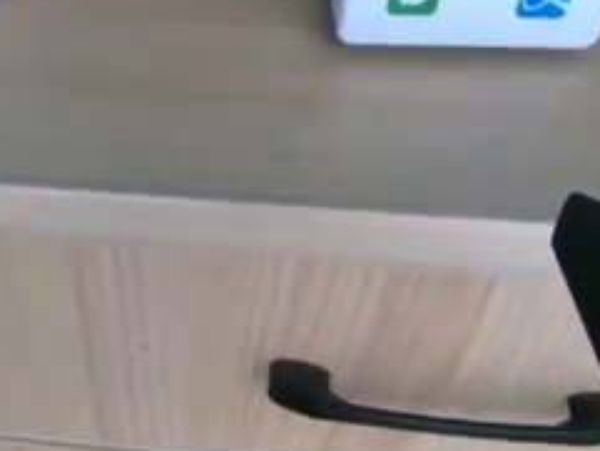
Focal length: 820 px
Q: I want the one farther from the camera, point (43, 350) or point (377, 252).
A: Point (43, 350).
Q: What distance separates point (489, 158) from point (372, 409)? Say it as you would aloud.
A: Ten centimetres.
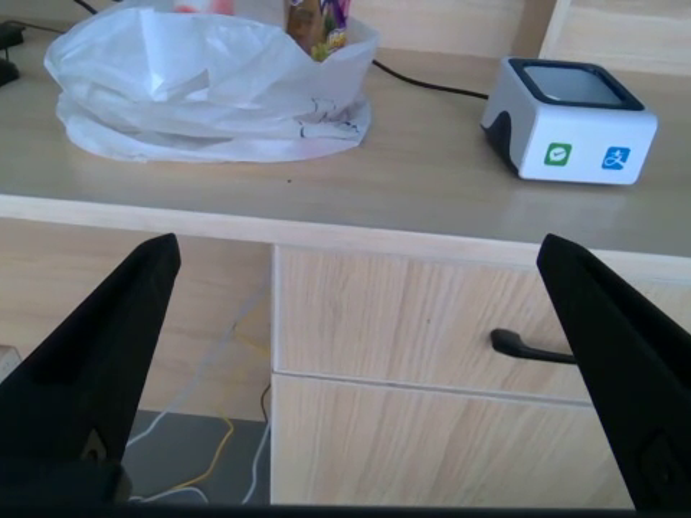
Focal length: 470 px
Q: I want the one farther from the camera, point (172, 390) or point (205, 153).
A: Point (172, 390).
Q: What distance separates point (172, 390) from point (233, 374)? Say it as you would aloud.
A: Twenty centimetres.
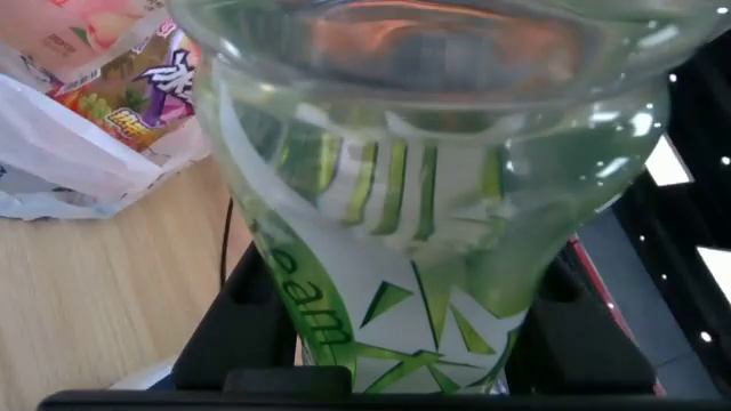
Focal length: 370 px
Q: I want the one farther from the camera, point (121, 212) or point (24, 281).
A: Point (121, 212).
Q: What distance separates point (121, 212) from point (79, 29)? Say it as you would aloud.
A: Fourteen centimetres.
